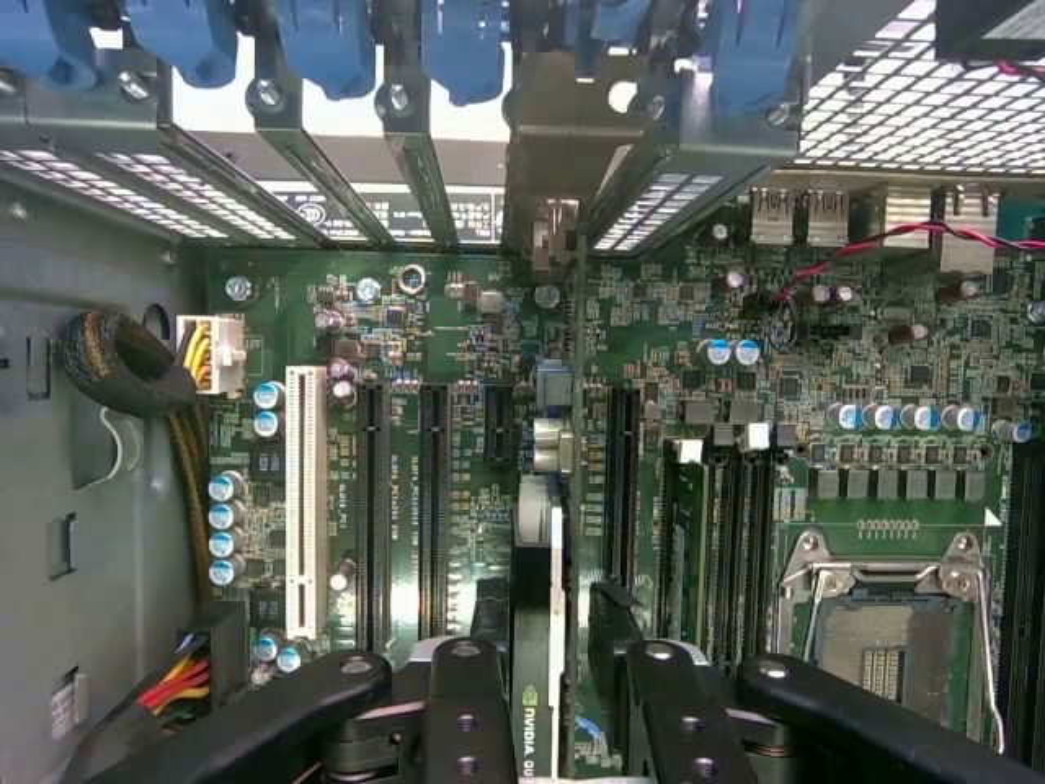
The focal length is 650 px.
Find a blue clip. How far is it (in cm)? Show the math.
Position in the image: (327, 43)
Edge pixels: (283, 50), (374, 50)
Apparent span = 374 - 283 = 91 px
Actual span: about 1.3 cm
Depth = focal length * actual span / apparent span = 650 * 1.3 / 91 = 9.3 cm
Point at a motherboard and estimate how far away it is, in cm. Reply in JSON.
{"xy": [440, 327], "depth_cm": 21.2}
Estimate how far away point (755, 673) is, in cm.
9.8
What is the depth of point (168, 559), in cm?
19.8
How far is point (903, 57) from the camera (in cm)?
11.2
